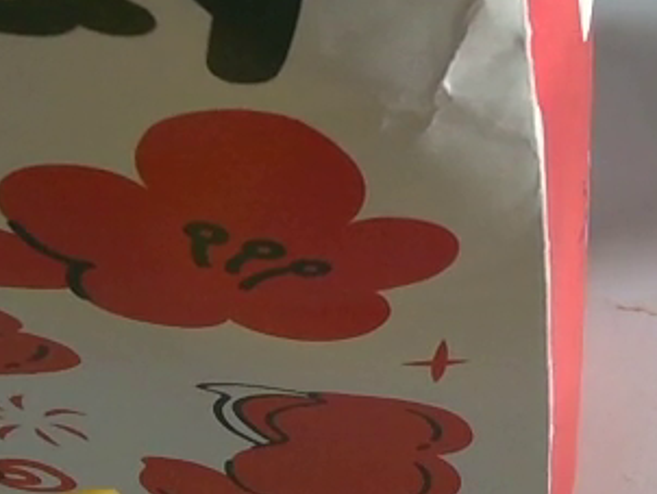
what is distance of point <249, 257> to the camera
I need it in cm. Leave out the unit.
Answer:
9
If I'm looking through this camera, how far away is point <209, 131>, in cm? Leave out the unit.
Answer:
7
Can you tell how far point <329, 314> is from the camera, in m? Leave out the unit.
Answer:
0.10
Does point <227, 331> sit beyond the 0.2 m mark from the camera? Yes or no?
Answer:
no
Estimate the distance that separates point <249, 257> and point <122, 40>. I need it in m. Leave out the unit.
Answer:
0.03
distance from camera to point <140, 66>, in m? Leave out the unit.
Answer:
0.07
